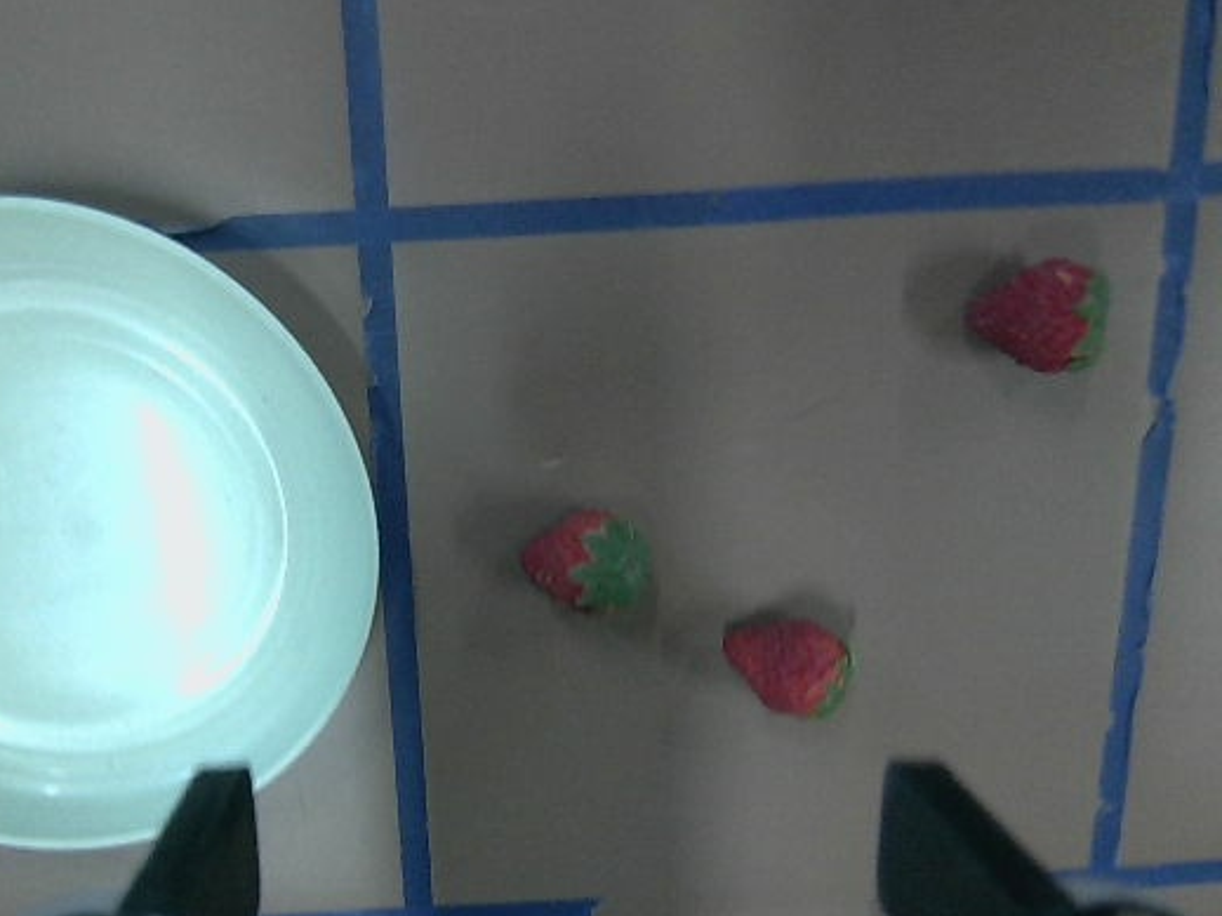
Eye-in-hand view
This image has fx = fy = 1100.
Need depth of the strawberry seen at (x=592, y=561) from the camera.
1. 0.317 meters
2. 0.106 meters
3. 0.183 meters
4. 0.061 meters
1. 0.317 meters

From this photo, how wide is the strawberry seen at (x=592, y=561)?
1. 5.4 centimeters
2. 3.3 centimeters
2. 3.3 centimeters

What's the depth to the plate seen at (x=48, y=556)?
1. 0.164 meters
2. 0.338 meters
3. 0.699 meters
2. 0.338 meters

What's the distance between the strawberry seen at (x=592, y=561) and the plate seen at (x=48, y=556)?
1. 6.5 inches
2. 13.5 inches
1. 6.5 inches

